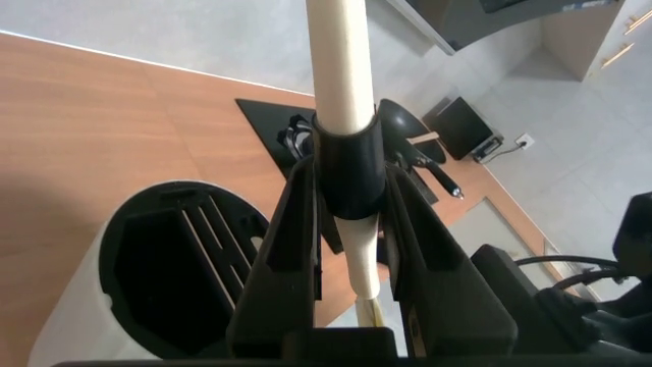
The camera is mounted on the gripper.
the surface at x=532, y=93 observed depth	64 in
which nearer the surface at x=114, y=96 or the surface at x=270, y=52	the surface at x=114, y=96
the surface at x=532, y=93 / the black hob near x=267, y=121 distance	58 in
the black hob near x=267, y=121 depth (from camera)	31 in
